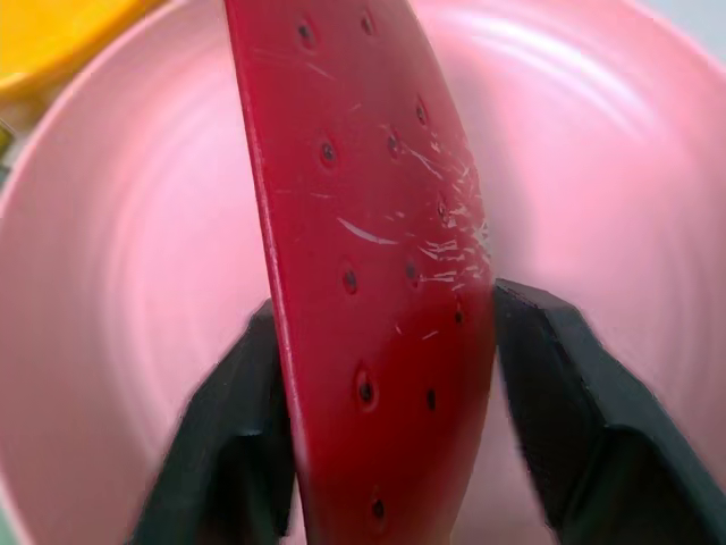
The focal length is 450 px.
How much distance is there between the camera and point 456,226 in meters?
0.092

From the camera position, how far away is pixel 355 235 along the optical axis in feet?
0.233

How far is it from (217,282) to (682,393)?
0.410 feet

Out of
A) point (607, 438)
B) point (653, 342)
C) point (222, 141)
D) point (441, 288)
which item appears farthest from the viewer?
point (222, 141)

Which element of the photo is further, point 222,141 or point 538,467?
point 222,141

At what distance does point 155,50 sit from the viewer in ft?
0.455

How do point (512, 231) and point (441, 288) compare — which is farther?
point (512, 231)

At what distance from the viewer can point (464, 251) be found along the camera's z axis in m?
0.092

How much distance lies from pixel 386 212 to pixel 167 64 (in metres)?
0.107

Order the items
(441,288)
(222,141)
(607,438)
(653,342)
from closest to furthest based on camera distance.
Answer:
(607,438) → (441,288) → (653,342) → (222,141)

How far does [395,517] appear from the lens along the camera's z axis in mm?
69

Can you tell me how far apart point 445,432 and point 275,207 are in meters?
0.050

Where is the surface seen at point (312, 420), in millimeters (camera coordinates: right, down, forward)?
(-6, 20, 61)

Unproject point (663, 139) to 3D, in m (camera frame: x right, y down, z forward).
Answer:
(0.091, -0.039, 0.131)

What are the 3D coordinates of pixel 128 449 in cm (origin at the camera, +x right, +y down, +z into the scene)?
(-5.8, 4.5, 11.3)

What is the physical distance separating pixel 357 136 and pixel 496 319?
0.051 metres

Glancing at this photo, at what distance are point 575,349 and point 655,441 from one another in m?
0.016

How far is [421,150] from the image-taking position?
88 millimetres

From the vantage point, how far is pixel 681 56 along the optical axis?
0.129 meters

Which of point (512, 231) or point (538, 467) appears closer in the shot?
point (538, 467)

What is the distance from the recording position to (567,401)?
0.226 feet

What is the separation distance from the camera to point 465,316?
3.49 inches
